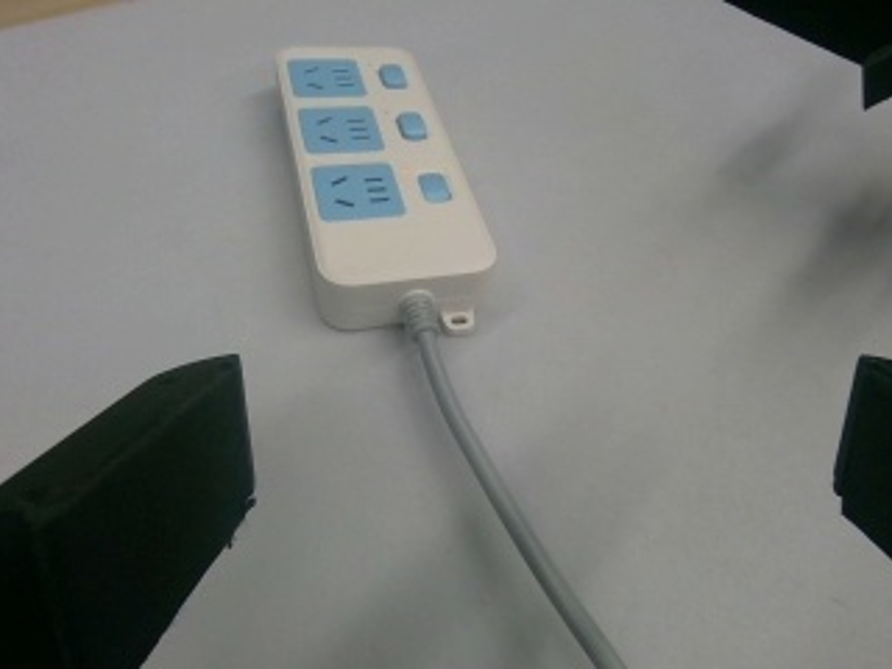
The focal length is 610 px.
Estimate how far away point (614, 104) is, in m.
0.38
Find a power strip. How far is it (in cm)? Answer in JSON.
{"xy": [400, 235], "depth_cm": 24.0}
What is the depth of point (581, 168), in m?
0.34
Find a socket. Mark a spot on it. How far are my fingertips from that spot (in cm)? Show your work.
Where the fingertips would meet: pixel (539, 375), depth ≈ 11.4 cm
Socket: pixel (338, 129), depth ≈ 27.4 cm
Ahead = object depth - fingertip depth = 27.4 - 11.4 = 16.0 cm
Right of the fingertips ≈ -7.7 cm
Down from the fingertips ≈ -10.1 cm
Straight-line distance = √(ahead² + right² + down²) = √(16.0² + (-7.7)² + (-10.1)²) = 20.4 cm
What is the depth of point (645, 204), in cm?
32.6
